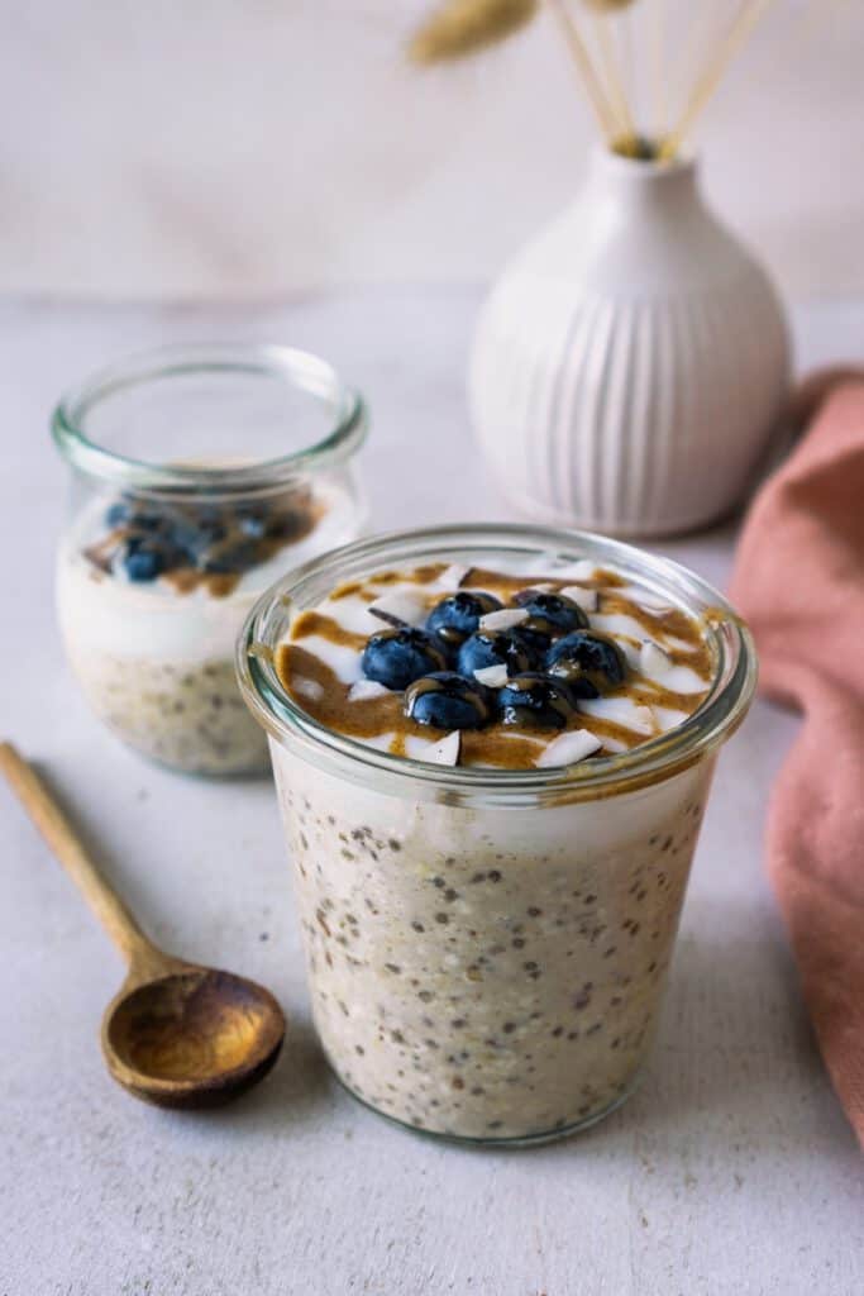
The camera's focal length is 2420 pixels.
nearer to lens (the blueberry @ <401, 656> / the white ceramic vase @ <630, 360>) ... The blueberry.
distance camera to the spoon bowl @ <192, 1037> ... 48.5 cm.
the blueberry @ <401, 656> size along longest axis ... 1.5 cm.
the white ceramic vase @ <630, 360> real width ... 8.7 cm.
the jar rim @ <504, 780> length estimate ... 9.3 cm.
